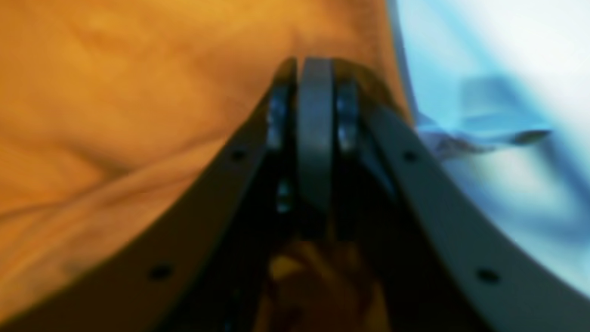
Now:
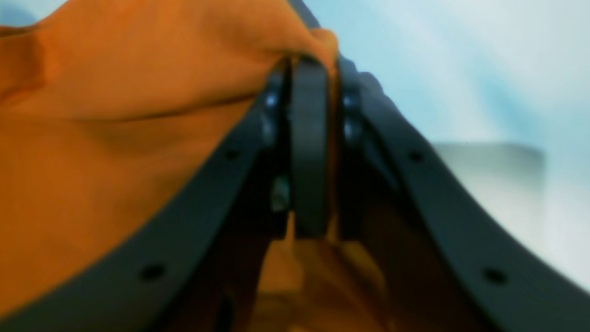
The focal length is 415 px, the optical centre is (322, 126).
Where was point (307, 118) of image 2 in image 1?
moved
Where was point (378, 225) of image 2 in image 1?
on the gripper
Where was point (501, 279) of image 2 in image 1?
on the gripper
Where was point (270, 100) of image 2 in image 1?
on the gripper
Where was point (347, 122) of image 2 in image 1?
on the gripper
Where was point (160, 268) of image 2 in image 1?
on the gripper
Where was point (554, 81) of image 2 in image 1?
out of view
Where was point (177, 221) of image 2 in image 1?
on the gripper
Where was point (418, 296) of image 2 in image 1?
on the gripper
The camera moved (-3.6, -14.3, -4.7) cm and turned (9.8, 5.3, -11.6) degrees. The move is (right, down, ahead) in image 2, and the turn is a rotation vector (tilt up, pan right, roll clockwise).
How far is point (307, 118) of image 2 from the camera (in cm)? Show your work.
In image 1: it moved, so can't triangulate
Estimated depth ≈ 9.1 cm
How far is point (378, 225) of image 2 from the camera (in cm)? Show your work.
In image 1: it moves with the camera, so can't triangulate
Estimated depth ≈ 8.8 cm
